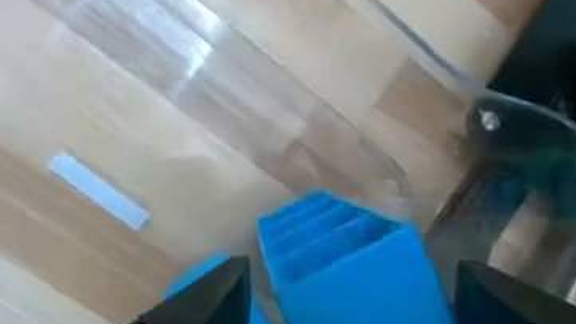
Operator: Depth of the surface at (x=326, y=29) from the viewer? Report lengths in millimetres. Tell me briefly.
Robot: Maybe 245 mm.
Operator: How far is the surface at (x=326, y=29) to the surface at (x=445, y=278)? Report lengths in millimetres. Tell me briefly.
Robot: It comes to 130 mm.
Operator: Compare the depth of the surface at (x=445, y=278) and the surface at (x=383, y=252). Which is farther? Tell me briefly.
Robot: Farther: the surface at (x=445, y=278)
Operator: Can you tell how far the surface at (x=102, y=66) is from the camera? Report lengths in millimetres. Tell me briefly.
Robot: Looks like 224 mm.
